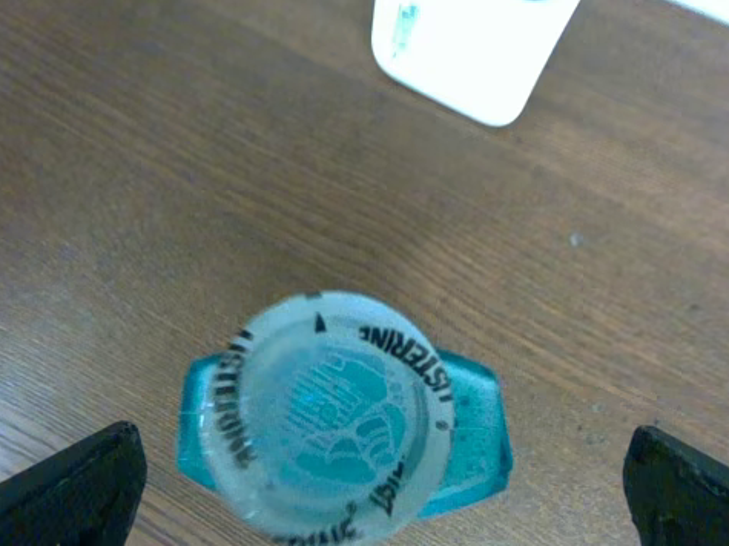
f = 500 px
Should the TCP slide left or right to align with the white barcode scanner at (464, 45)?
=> Right.
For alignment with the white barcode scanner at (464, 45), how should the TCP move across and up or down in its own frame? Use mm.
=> Right: 38 millimeters; up: 70 millimeters.
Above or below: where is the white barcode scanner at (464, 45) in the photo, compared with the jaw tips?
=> Above.
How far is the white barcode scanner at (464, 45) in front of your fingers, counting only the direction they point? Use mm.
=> ~191 millimeters.
